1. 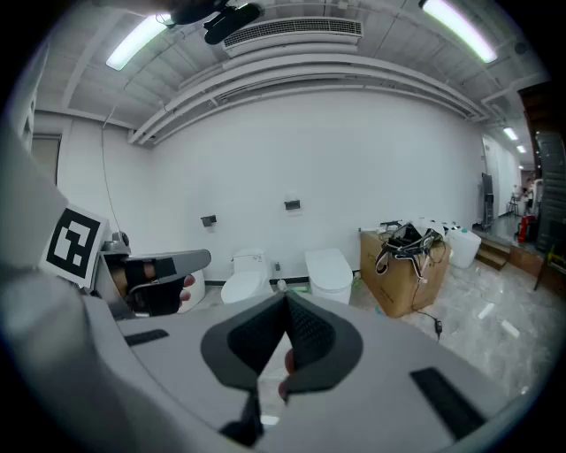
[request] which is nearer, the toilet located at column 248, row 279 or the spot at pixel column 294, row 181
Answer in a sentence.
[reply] Looking at the toilet located at column 248, row 279 and the spot at pixel column 294, row 181, what sits nearer the lens is the toilet located at column 248, row 279.
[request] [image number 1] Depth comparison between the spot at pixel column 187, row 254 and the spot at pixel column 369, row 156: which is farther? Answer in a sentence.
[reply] Checking the spot at pixel column 187, row 254 against the spot at pixel column 369, row 156, the farther from the camera turns out to be the spot at pixel column 369, row 156.
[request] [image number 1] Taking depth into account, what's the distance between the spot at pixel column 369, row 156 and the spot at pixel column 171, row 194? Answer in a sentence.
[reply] The spot at pixel column 369, row 156 and the spot at pixel column 171, row 194 sit about 9.3 ft from each other.
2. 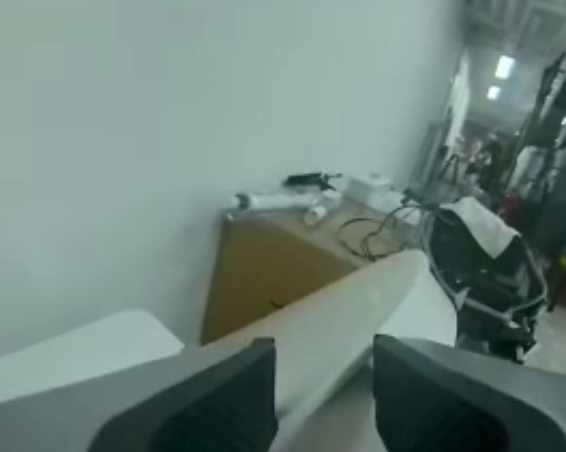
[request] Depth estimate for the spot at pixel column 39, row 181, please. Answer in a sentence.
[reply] The spot at pixel column 39, row 181 lies at roughly 1.5 ft from the camera.
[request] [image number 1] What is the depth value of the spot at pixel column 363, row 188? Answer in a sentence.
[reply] The spot at pixel column 363, row 188 sits 4.7 ft from the camera.
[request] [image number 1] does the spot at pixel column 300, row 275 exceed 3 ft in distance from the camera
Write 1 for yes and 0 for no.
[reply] 1
